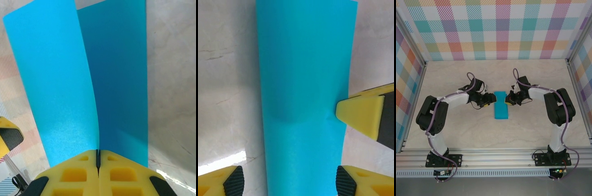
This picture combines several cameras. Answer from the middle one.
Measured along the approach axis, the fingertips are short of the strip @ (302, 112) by 0.045 meters.
